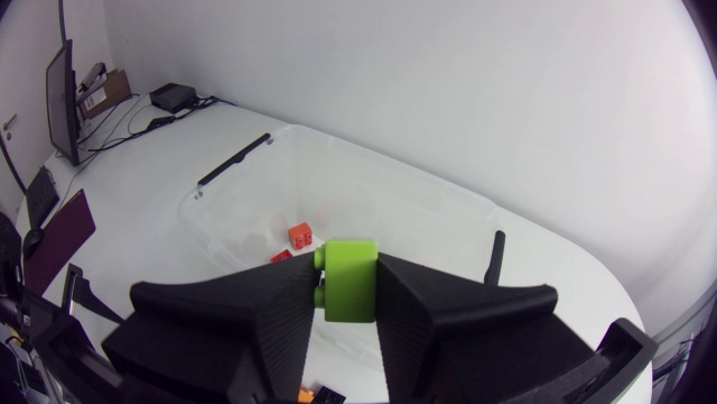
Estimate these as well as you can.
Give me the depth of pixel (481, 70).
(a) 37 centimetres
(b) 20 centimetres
a
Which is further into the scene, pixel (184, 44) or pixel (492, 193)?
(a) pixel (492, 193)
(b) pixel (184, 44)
b
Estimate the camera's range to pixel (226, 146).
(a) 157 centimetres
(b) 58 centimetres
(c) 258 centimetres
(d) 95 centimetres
b
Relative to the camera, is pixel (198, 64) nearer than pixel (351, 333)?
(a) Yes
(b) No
b
